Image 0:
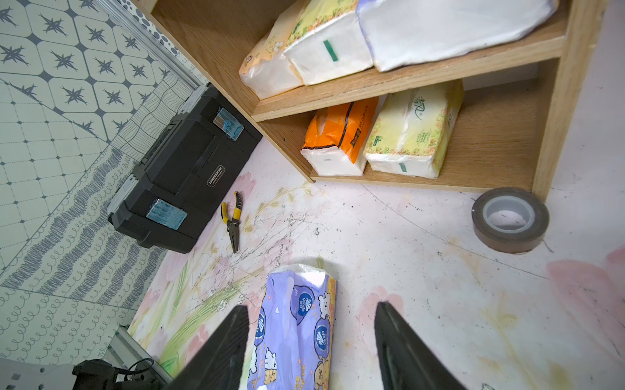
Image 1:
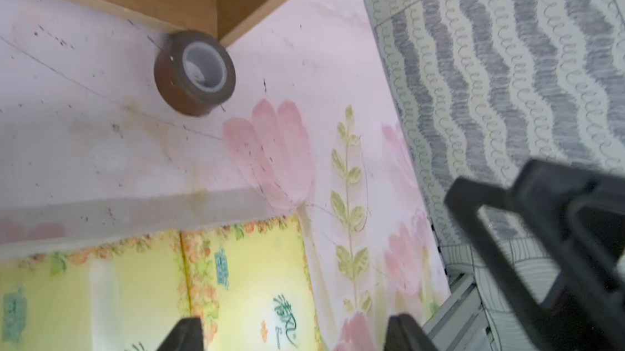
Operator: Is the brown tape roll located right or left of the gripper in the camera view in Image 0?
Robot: Right
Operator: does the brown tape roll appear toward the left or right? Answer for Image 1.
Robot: Left
